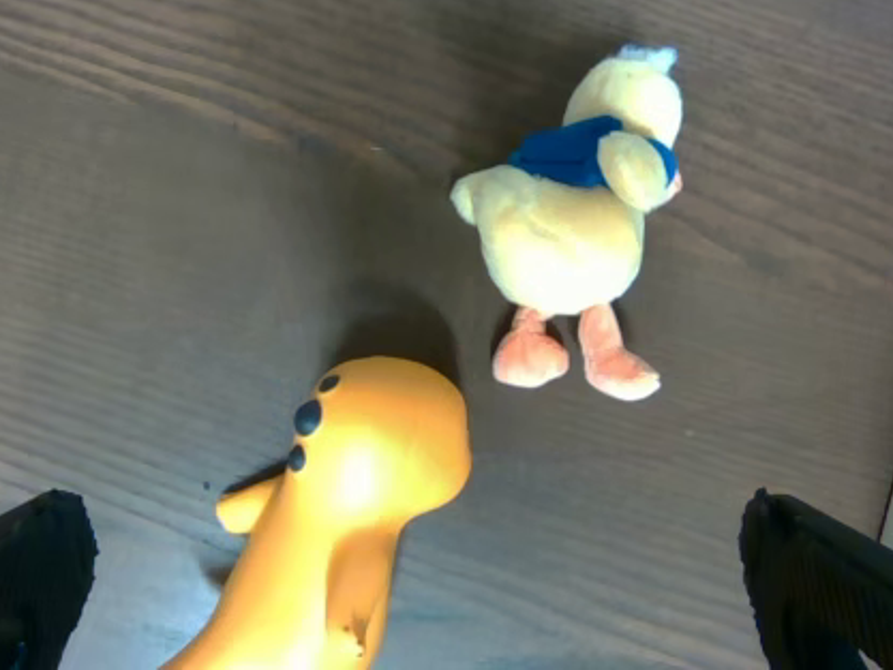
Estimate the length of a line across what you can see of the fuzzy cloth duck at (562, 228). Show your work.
True size ~ 12.8 cm
Edges: (544, 381), (579, 84)
Size in pixels = sqrt((579 - 544)**2 + (381 - 84)**2) = 299 px
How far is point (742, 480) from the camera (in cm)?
31.3
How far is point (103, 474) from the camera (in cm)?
29.5
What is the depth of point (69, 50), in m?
0.323
